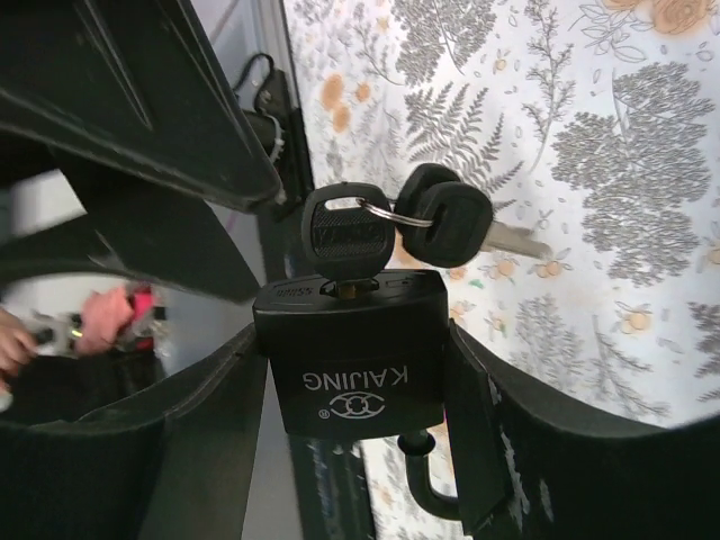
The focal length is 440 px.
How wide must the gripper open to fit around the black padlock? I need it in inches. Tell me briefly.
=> Just about 2.0 inches.
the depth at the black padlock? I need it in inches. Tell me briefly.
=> 5.0 inches.
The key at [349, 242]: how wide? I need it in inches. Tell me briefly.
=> 1.0 inches, roughly.
